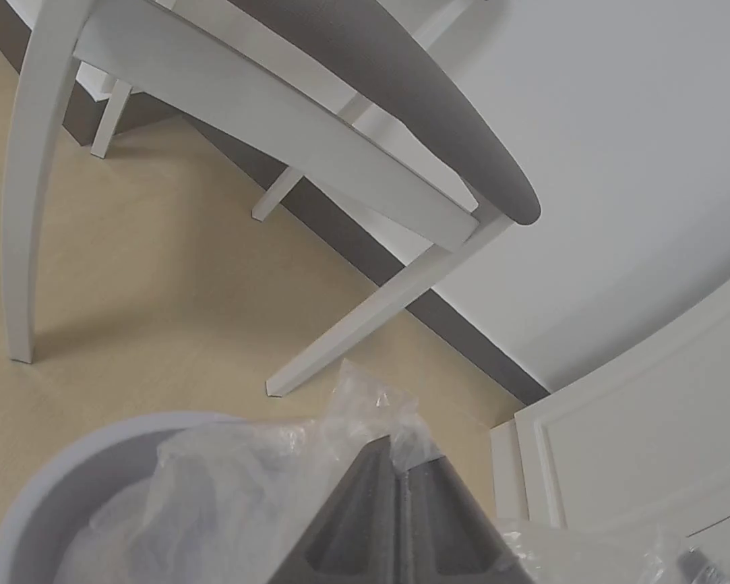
**Question:** I need to know: is pixel (222,310) over 0.4m from the camera?
1) No
2) Yes
**Answer:** 2

**Question:** How far off is pixel (200,170) from whoever took this picture?
1) 0.971m
2) 0.659m
**Answer:** 2

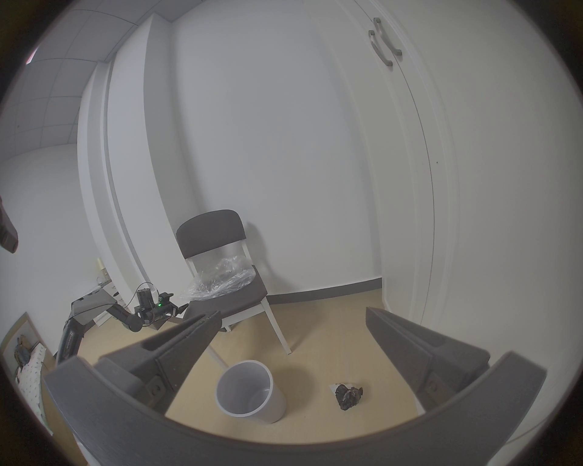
**Question:** I need to know: is pixel (225,273) over 2m from the camera?
1) No
2) Yes
**Answer:** 1

**Question:** How far off is pixel (214,353) from whoever took this picture?
1) 0.574m
2) 0.361m
3) 0.913m
**Answer:** 1

